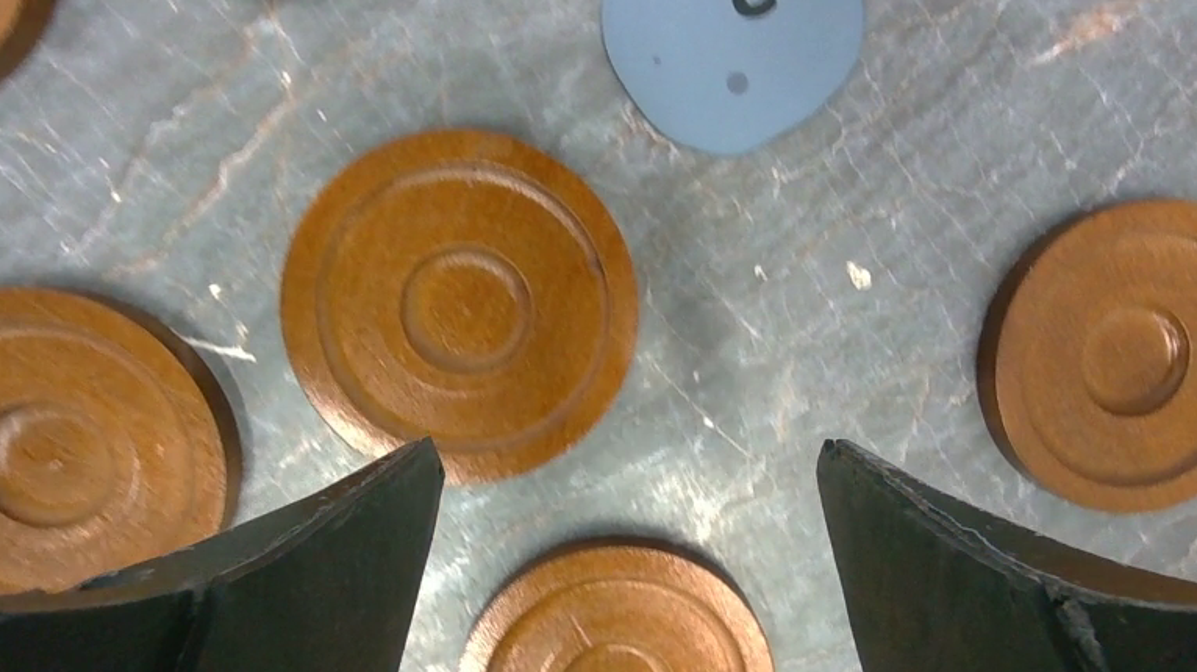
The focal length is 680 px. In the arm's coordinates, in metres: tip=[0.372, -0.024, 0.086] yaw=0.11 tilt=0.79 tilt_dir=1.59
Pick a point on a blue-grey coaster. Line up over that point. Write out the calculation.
Blue-grey coaster: at (732, 66)
Spot straight below the gripper: (610, 409)
Error right in the picture ≈ 0.040 m
Error up in the picture ≈ 0.108 m
Picture right, in the arm's axes = (cos(yaw), sin(yaw)) = (cos(0.11), sin(0.11)) = (0.994, 0.110)
Picture up, in the arm's axes = (-sin(yaw), cos(yaw)) = (-0.110, 0.994)
Move = error right * picture right + error up * picture up = 0.040 * (0.994, 0.110) + 0.108 * (-0.110, 0.994) = (0.028, 0.112) m
New position = tip + move = (0.372, -0.024) + (0.028, 0.112) = (0.400, 0.088) m
Distance to move = sqrt(0.028^2 + 0.112^2) = 0.115 m
Lined up before the move (within 0.02 m)? 0.115 >= 0.02, so no
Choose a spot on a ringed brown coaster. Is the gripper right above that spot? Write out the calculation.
Ringed brown coaster: at (1136, 335)
Spot straight below the gripper: (610, 409)
Error right in the picture ≈ 0.185 m
Error up in the picture ≈ 0.022 m
Picture right, in the arm's axes = (cos(yaw), sin(yaw)) = (cos(0.11), sin(0.11)) = (0.994, 0.110)
Picture up, in the arm's axes = (-sin(yaw), cos(yaw)) = (-0.110, 0.994)
Move = error right * picture right + error up * picture up = 0.185 * (0.994, 0.110) + 0.022 * (-0.110, 0.994) = (0.181, 0.042) m
New position = tip + move = (0.372, -0.024) + (0.181, 0.042) = (0.553, 0.018) m
Distance to move = sqrt(0.181^2 + 0.042^2) = 0.186 m
Lined up (within 0.02 m)? 0.186 >= 0.02, so no
